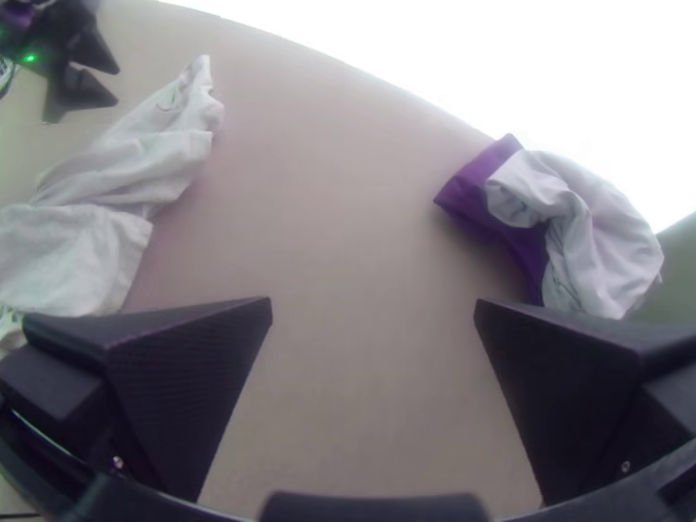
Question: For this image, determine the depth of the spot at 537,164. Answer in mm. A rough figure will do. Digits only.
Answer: 350

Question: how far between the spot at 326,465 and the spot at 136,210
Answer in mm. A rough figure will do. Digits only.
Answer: 347

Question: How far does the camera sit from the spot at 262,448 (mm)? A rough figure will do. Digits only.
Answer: 284

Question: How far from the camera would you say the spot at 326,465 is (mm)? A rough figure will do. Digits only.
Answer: 288

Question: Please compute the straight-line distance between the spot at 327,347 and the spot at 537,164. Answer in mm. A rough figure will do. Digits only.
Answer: 327

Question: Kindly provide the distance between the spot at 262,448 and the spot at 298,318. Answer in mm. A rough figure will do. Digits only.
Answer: 141

